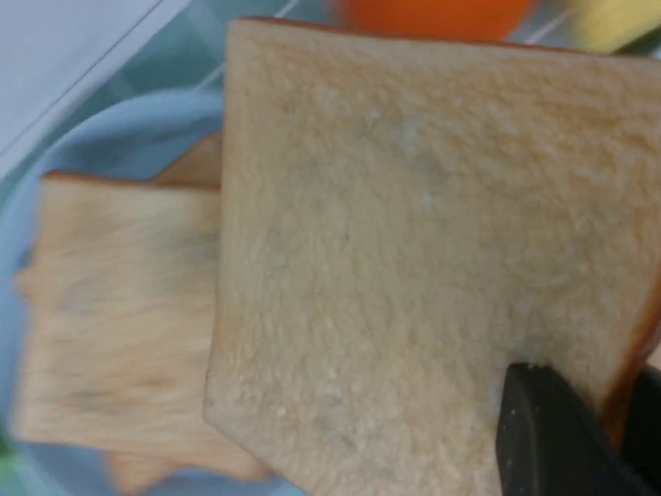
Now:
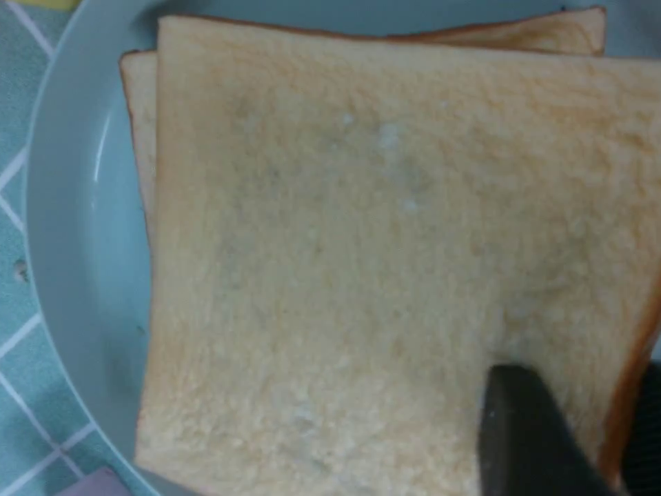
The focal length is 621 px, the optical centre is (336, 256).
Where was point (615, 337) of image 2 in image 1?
moved
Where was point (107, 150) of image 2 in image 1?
hidden
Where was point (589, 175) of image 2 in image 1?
moved
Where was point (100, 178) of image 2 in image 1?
hidden
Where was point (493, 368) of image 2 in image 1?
on the gripper
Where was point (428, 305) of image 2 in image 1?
moved
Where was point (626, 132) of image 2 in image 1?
moved
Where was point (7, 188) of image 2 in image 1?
hidden
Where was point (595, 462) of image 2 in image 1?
on the gripper
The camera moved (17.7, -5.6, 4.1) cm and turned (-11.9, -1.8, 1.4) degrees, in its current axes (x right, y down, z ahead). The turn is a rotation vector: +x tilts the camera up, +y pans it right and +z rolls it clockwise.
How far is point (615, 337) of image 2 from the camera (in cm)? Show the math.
Match in image 1: it moved, so can't triangulate
Estimated depth ≈ 10.2 cm
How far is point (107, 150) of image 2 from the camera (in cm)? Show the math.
Match in image 1: hidden, so can't triangulate
Estimated depth ≈ 18.2 cm
